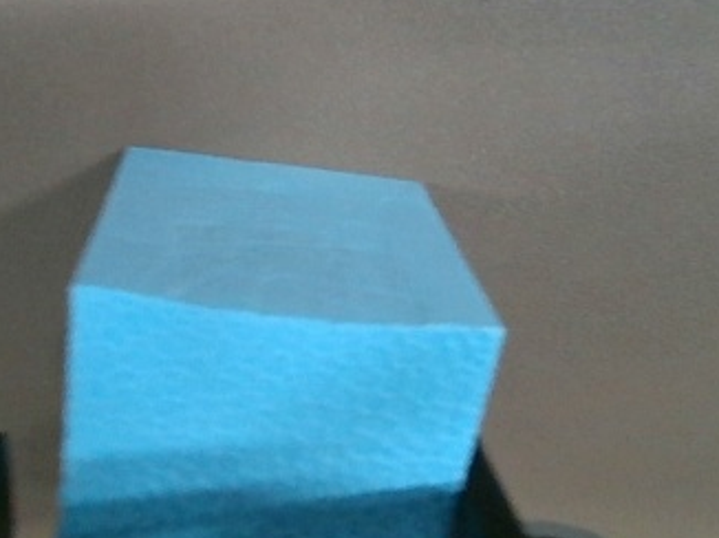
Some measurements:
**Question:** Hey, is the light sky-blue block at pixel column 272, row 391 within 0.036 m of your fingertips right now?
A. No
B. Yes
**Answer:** A

